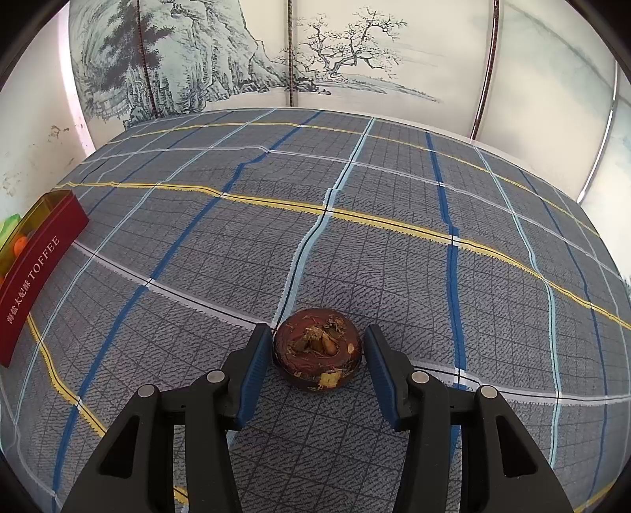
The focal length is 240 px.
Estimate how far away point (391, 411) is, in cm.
6.6
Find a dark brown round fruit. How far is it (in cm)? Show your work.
Location: (317, 356)
Edge pixels: (272, 347), (362, 352)
Span in pixels = √((362 − 272)² + (352 − 347)²) = 90 px
Physical span ≈ 4.1 cm
Depth = focal length × physical span / span in pixels = 240 × 4.1 / 90 = 10.9 cm
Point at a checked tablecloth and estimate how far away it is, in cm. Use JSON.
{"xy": [355, 244], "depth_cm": 17.4}
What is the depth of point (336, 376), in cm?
10.0
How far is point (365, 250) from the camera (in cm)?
17.0
